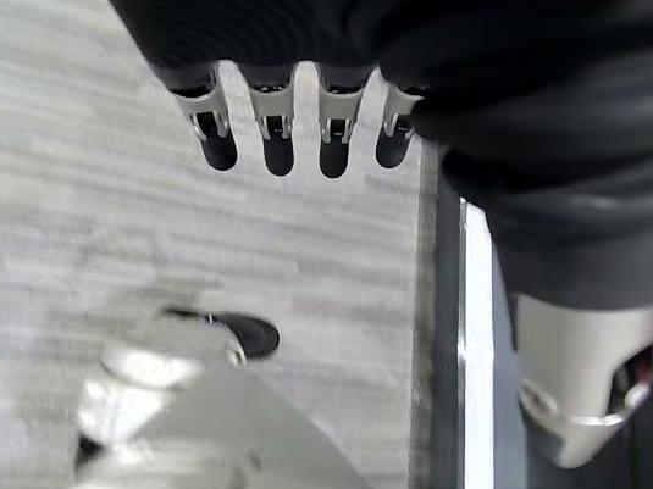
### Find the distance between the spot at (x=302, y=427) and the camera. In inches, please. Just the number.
7

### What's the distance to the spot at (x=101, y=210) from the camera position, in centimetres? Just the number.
59

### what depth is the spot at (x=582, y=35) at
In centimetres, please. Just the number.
4

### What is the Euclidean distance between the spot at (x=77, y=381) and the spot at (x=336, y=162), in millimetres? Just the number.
544

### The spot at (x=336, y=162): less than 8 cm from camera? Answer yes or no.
no

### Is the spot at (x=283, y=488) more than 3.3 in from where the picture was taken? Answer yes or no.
yes

